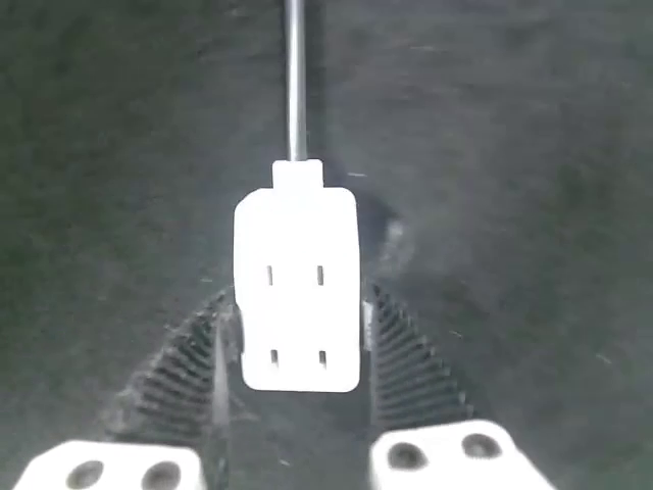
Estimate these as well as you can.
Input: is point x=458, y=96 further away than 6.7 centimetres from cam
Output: Yep.
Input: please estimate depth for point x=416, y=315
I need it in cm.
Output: 14.2 centimetres.
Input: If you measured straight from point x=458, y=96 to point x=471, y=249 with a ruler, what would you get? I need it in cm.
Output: 4.4 centimetres.
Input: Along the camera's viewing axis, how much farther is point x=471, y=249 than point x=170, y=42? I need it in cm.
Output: 2.4 centimetres.
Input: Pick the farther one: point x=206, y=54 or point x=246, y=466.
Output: Point x=246, y=466.
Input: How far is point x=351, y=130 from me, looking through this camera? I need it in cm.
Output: 12.4 centimetres.
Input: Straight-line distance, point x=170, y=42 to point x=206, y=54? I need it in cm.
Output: 0.9 centimetres.
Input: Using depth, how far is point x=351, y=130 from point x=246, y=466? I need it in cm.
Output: 11.2 centimetres.
